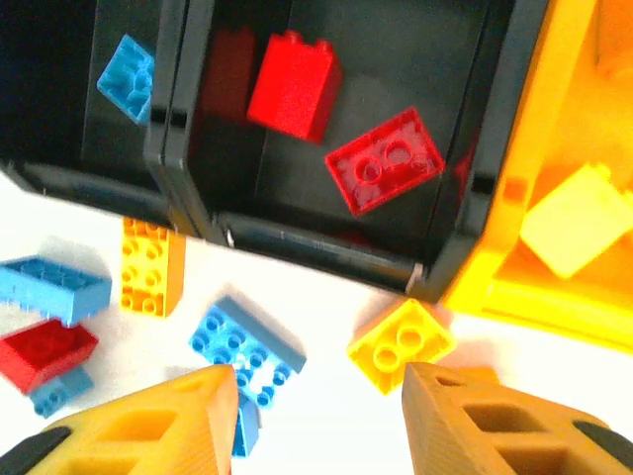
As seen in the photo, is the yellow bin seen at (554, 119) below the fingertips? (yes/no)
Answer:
No.
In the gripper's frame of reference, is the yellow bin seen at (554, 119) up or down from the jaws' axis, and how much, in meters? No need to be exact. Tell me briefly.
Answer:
It's 0.05 meters up in the gripper's frame.
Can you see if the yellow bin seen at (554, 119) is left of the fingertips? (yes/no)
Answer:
no
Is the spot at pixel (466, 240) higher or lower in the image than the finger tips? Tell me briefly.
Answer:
The spot at pixel (466, 240) is higher in the image.
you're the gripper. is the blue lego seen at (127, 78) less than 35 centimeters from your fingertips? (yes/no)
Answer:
yes
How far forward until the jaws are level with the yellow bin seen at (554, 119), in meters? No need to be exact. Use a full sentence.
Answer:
Depth-wise, along the approach, the yellow bin seen at (554, 119) lies in front of the fingers by 0.05 meters.
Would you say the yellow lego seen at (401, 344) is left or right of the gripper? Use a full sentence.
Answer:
To line up with the yellow lego seen at (401, 344), the gripper must shift right.
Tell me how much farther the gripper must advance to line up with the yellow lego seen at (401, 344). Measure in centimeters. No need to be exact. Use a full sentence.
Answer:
The approach depth from the fingertips to the yellow lego seen at (401, 344) is about 9 centimeters.
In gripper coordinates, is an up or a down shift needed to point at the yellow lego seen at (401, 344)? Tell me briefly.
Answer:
You'd move down.
